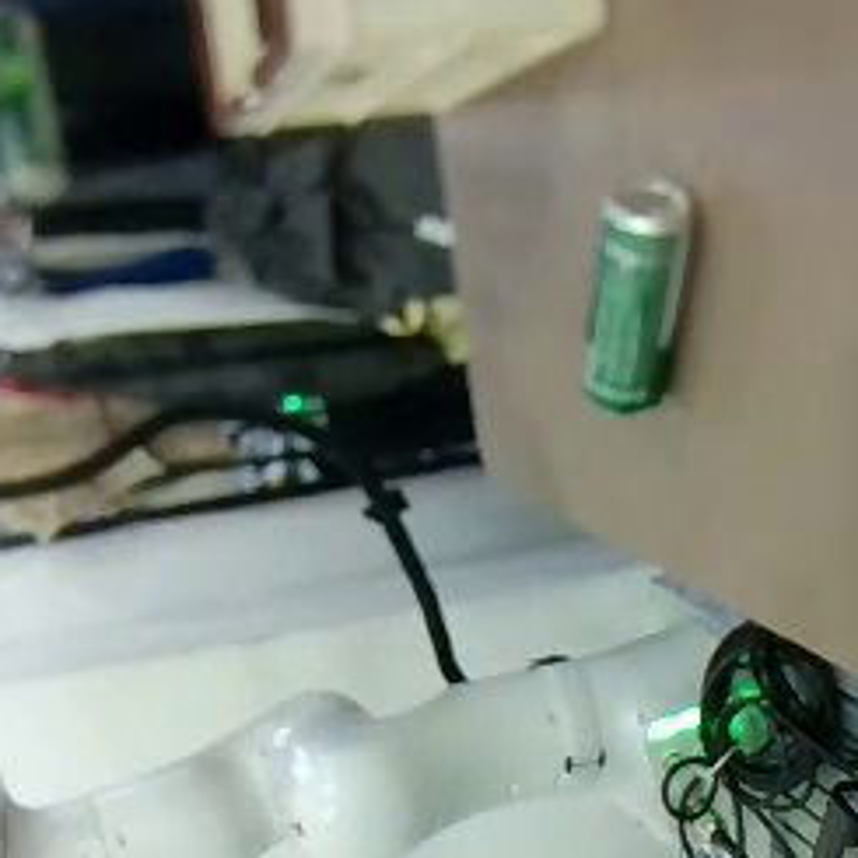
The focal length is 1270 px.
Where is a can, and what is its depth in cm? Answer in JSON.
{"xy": [649, 222], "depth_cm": 66.6}
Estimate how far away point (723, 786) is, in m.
0.960
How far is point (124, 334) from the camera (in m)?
1.564
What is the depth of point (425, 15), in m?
0.679
